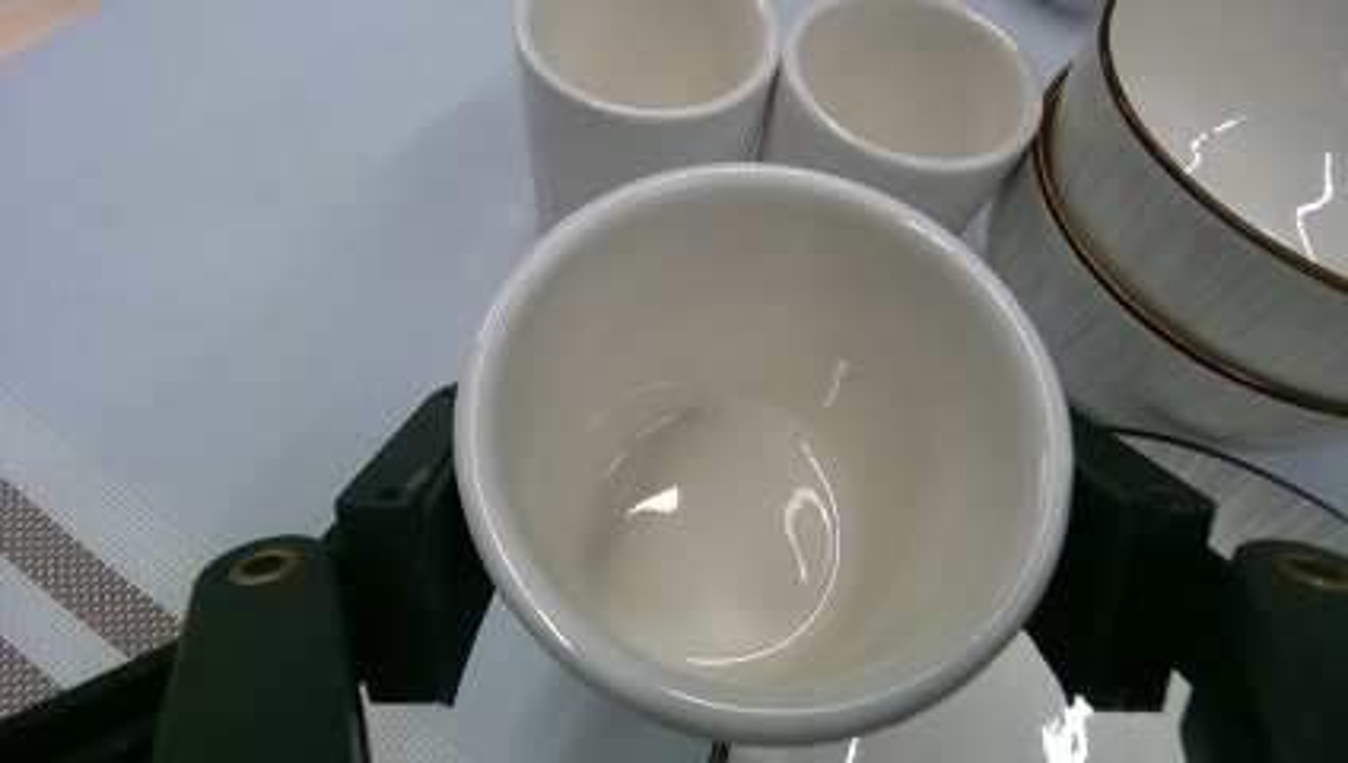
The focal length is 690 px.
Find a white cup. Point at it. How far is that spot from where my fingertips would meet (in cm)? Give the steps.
Where the fingertips would meet: at (732, 427), depth ≈ 11.4 cm
White cup: at (646, 71), depth ≈ 20.0 cm
Forward = object depth - fingertip depth = 20.0 - 11.4 = 8.6 cm
Right of the fingertips ≈ -1.7 cm
Down from the fingertips ≈ -9.8 cm
Distance = sqrt(forward^2 + right^2 + down^2) = sqrt(8.6^2 + (-1.7)^2 + (-9.8)^2) = 13.1 cm
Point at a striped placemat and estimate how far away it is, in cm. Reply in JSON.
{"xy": [100, 564], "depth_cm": 16.2}
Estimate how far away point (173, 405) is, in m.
0.18
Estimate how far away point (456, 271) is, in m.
0.21
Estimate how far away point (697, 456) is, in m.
0.12
